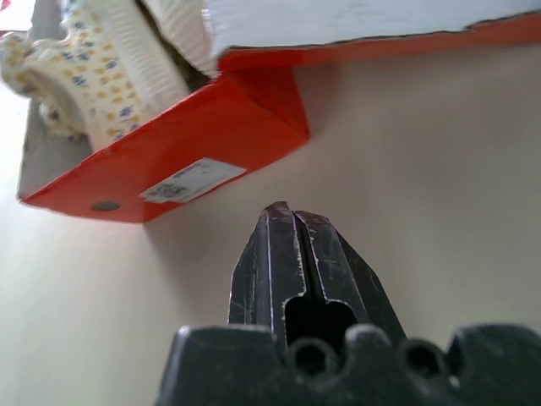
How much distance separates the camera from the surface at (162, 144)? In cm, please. 13.0
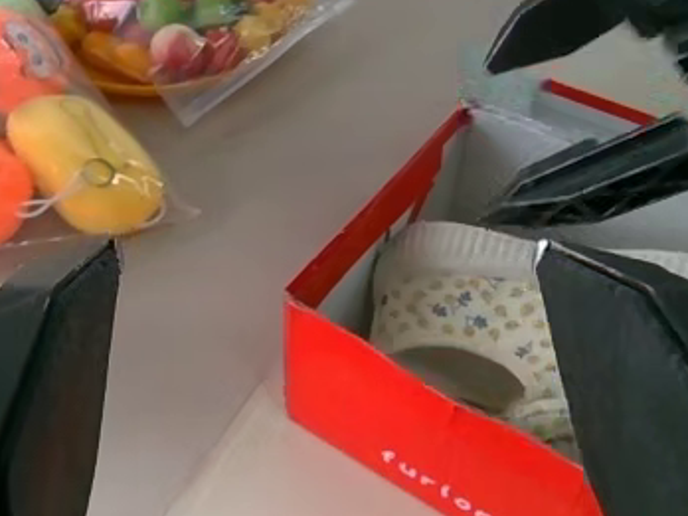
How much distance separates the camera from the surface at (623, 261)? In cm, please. 9.1
